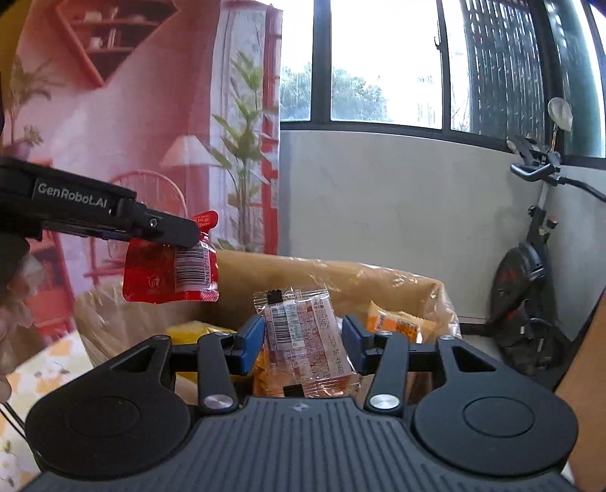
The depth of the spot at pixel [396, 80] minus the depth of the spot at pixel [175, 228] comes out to 119 centimetres.
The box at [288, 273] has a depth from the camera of 30 centimetres.
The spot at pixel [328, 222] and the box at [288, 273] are 128 centimetres apart.
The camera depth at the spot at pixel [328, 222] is 156 centimetres.
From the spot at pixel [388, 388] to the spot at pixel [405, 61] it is 176 centimetres.
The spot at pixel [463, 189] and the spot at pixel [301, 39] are 132 centimetres apart.
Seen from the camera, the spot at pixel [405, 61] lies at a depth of 129 centimetres.
